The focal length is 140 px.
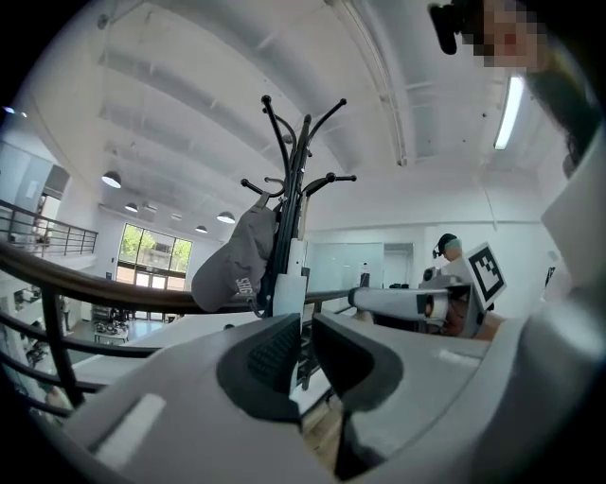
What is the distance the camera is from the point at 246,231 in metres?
0.274

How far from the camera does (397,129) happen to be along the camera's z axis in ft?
5.405

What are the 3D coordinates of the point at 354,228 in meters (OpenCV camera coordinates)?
(1.017, -0.299, 2.771)

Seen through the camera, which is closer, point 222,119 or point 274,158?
point 222,119

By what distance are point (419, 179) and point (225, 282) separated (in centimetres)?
330.8

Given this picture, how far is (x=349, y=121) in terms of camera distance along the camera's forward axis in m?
1.895

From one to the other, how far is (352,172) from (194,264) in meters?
7.121

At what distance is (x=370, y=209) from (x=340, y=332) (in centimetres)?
293.3

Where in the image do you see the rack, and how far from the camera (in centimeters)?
[294,171], 37.8 centimeters

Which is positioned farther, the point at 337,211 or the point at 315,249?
the point at 315,249

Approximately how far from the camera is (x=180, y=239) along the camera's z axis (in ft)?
17.094

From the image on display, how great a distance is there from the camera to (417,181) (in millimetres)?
2186

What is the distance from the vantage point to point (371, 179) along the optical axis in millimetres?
2754

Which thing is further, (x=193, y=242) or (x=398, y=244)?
(x=193, y=242)

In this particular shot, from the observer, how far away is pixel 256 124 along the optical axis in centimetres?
219.4

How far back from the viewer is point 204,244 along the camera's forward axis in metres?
6.022

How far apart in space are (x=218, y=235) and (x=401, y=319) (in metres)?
7.417

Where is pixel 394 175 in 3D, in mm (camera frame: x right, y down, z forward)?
(1844, -1390, 2475)
